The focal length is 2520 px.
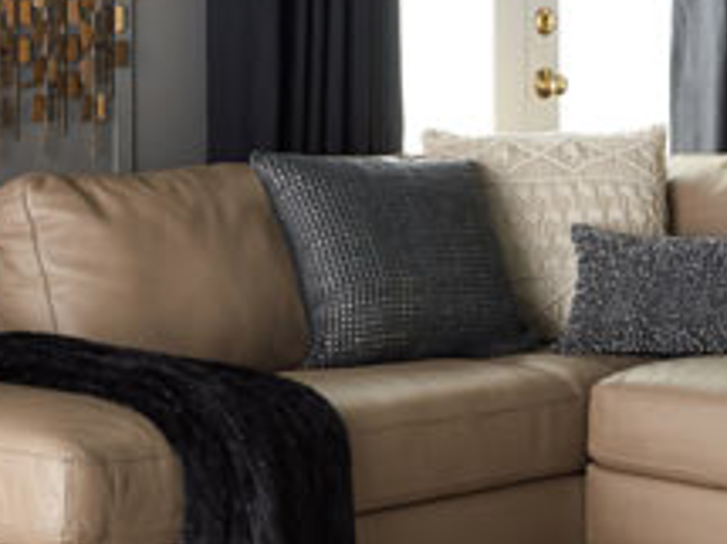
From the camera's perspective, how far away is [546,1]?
6100 mm

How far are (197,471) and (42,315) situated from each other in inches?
30.2

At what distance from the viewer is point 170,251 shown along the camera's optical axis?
4.63 m

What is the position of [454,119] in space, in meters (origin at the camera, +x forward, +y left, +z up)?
(5.93, -0.21, 0.36)

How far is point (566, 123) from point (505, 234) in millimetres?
1207

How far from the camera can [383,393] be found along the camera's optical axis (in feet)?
14.2

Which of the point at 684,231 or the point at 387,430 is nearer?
the point at 387,430

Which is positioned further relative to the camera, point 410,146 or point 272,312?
point 410,146

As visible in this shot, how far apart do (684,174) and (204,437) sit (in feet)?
5.41

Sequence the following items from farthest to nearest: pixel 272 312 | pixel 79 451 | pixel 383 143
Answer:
pixel 383 143
pixel 272 312
pixel 79 451

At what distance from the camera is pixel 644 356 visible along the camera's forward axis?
4.82m

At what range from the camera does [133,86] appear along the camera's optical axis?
5.25 m

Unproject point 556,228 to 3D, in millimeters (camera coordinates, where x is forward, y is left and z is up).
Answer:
(5068, -388, 89)

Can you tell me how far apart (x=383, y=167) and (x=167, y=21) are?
0.65 m

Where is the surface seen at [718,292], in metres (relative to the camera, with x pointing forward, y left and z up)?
(4.79, -0.68, -0.04)

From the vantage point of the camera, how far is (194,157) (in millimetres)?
5358

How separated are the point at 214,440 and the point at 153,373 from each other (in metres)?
0.23

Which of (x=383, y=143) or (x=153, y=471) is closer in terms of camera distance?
(x=153, y=471)

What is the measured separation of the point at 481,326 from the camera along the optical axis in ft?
15.9

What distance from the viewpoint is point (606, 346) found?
15.9ft

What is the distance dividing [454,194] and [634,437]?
72cm

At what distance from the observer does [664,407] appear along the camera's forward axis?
444cm

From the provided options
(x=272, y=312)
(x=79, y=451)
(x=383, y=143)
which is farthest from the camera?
(x=383, y=143)
